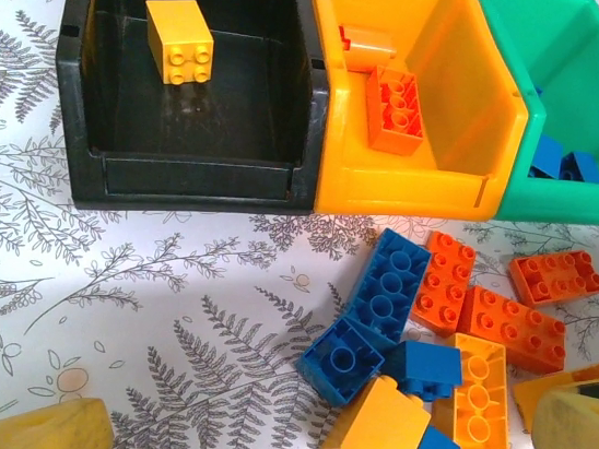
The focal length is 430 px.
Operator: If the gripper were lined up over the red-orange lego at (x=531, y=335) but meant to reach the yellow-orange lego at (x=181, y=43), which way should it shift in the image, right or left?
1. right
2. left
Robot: 2
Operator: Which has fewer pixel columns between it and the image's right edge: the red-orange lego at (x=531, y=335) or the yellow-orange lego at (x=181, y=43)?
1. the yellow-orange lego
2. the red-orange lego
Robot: 2
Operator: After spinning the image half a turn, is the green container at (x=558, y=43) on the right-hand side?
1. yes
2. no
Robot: 2
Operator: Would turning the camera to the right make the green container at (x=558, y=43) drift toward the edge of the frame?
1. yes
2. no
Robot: 2
